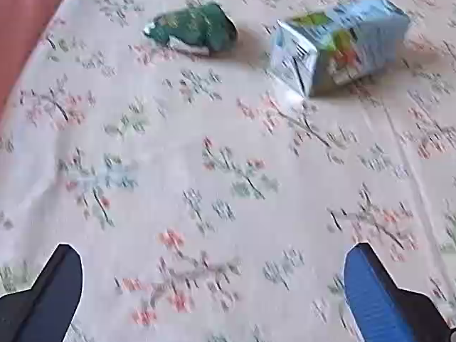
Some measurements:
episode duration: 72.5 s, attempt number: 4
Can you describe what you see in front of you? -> I see a surface covered with a pale cloth printed with flowering branches. Toward the far side there is a crumpled green item and a light blue carton lying on its side. The two tips of my gripper show at the bottom corners, and nothing is held between them.
Which one is more distant from the lens: the light blue drink carton located at (338, 43) or the floral-clothed table located at (285, 187)? -> It would be the light blue drink carton.
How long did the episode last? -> The episode lasted 72.5 seconds.
Please estimate the real-world length of the crumpled green wrapper located at (193, 26), taking its longest visible dimension. (Unit: cm) -> I'd guess 7.1 centimetres.
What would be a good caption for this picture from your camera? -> A robot gripper reaches over a floral tablecloth with two small items on it.
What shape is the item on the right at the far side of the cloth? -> A rectangular box shape
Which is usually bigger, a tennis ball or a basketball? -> A basketball
